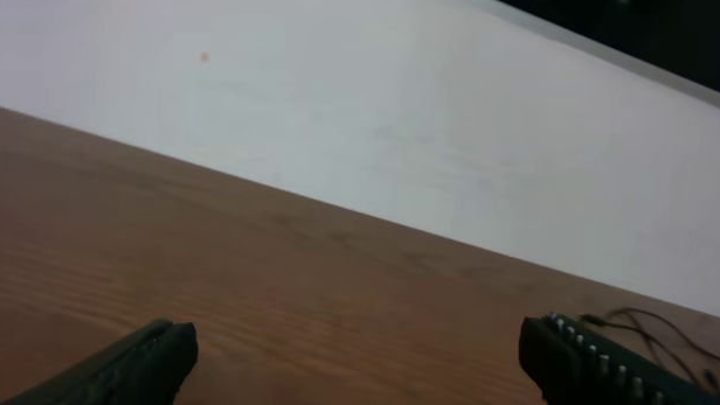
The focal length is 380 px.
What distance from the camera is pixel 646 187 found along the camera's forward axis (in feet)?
2.15

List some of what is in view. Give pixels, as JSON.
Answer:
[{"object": "thin black cable", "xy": [646, 332]}]

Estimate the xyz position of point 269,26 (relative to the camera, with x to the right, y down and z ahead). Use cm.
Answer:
(-12.9, -25.1, 54.2)

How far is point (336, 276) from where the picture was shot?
1.575ft

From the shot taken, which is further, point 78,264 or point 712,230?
point 712,230

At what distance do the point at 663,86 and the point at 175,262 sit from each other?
2.452 ft

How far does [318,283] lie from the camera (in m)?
0.46

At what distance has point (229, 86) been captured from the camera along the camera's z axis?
570mm

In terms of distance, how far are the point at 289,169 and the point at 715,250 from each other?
813 mm

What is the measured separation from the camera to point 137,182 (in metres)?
0.52

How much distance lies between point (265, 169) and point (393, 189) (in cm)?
21.2

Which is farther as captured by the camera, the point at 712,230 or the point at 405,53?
the point at 712,230

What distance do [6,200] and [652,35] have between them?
2.883 ft

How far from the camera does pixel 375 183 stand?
0.63 metres

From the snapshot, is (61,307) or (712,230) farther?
(712,230)

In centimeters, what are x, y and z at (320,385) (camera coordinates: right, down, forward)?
(-3.4, 16.0, 32.7)

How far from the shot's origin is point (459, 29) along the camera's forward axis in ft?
1.81

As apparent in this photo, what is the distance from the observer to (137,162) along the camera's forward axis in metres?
0.57
